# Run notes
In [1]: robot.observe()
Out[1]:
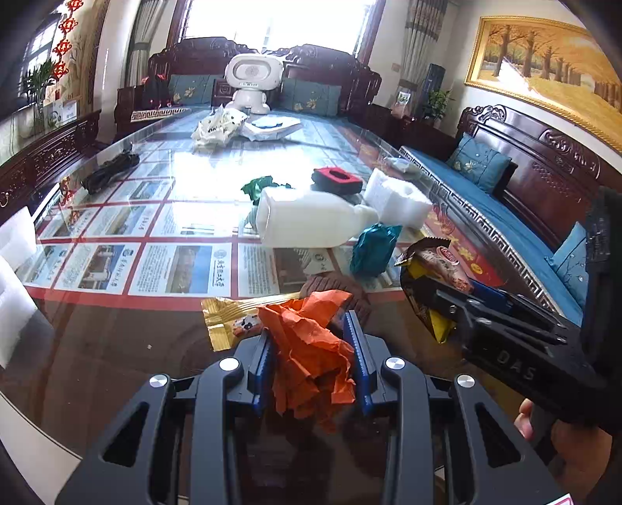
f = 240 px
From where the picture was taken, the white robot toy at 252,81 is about 0.847 metres away.
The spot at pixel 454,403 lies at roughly 0.058 metres from the camera.
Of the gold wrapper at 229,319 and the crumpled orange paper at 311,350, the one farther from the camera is the gold wrapper.
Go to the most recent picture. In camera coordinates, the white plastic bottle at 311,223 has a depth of 0.238 metres.
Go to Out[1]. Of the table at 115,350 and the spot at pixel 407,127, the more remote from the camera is the spot at pixel 407,127.
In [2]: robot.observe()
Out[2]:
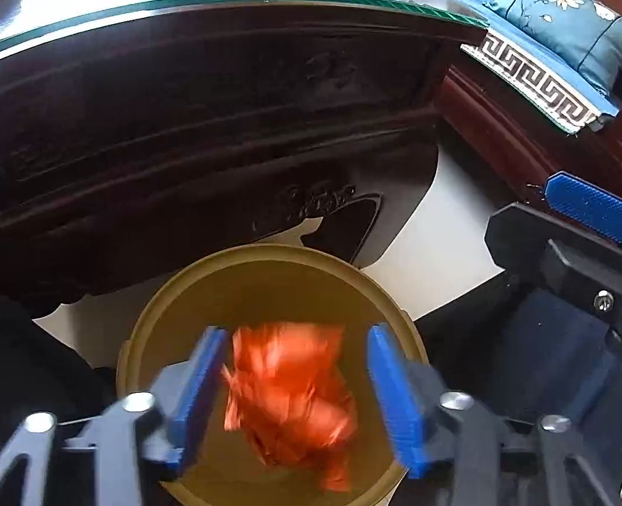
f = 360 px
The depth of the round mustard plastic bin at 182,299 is 0.330 metres.
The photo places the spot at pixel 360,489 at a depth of 0.284 metres.
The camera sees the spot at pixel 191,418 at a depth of 0.075 metres.
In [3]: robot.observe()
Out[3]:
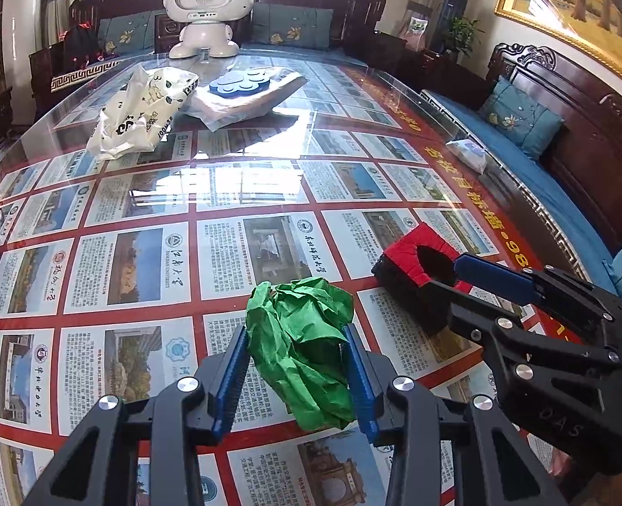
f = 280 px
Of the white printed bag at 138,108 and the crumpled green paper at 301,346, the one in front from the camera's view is the crumpled green paper.
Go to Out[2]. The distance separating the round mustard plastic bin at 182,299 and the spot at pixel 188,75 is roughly 0.212 metres.
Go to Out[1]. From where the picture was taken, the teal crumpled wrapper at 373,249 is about 0.229 metres away.
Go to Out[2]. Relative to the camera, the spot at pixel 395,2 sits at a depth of 0.224 metres.
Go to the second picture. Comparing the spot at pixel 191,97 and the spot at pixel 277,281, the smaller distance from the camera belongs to the spot at pixel 191,97.
